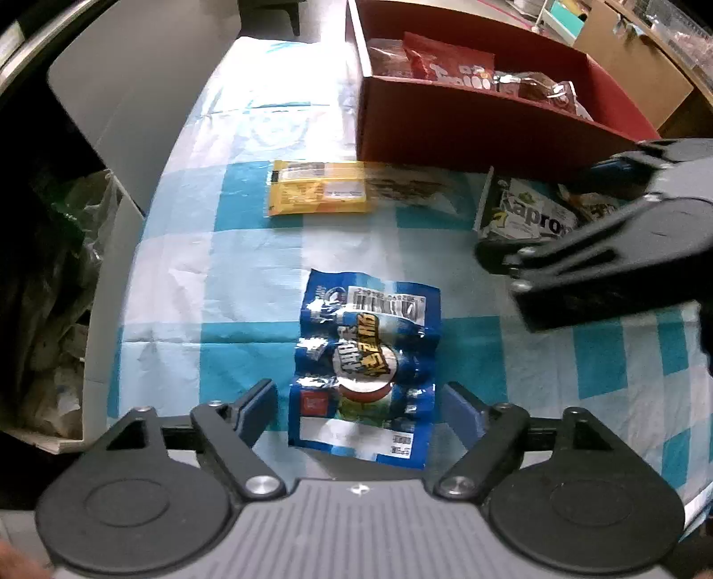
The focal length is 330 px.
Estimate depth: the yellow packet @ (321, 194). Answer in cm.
18.8 cm
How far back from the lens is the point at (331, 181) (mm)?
192 mm
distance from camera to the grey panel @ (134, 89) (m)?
0.242 m
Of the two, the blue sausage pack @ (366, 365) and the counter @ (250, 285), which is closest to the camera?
The blue sausage pack
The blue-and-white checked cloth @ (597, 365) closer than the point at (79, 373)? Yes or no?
Yes
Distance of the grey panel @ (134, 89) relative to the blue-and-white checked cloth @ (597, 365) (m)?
0.500 m
